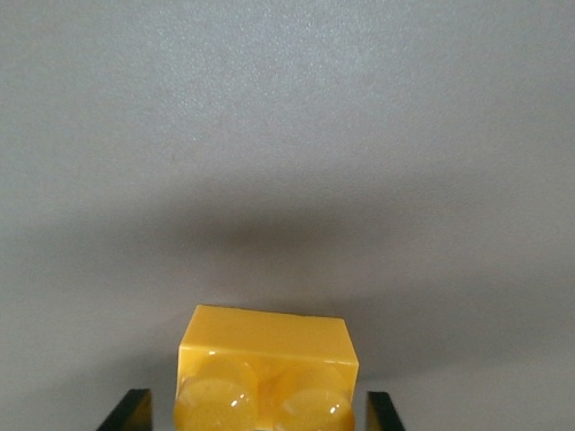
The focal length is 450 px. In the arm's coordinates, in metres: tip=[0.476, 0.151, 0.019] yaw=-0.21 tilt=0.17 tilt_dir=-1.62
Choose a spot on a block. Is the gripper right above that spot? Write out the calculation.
Block: pixel (277, 372)
Where the gripper would land: (259, 407)
Error right in the image ~ 0.007 m
Error up in the image ~ 0.019 m
Image right, in the arm's axes = (cos(yaw), sin(yaw)) = (cos(-0.21), sin(-0.21)) = (0.978, -0.208)
Image up, in the arm's axes = (-sin(yaw), cos(yaw)) = (0.208, 0.978)
Move = error right * image right + error up * image up = 0.007 * (0.978, -0.208) + 0.019 * (0.208, 0.978) = (0.011, 0.017) m
New position = tip + move = (0.476, 0.151) + (0.011, 0.017) = (0.487, 0.168) m
Length of the move = sqrt(0.011**2 + 0.017**2) = 0.02025 m
Lined up (within 0.02 m)? 0.02025 >= 0.02, so no
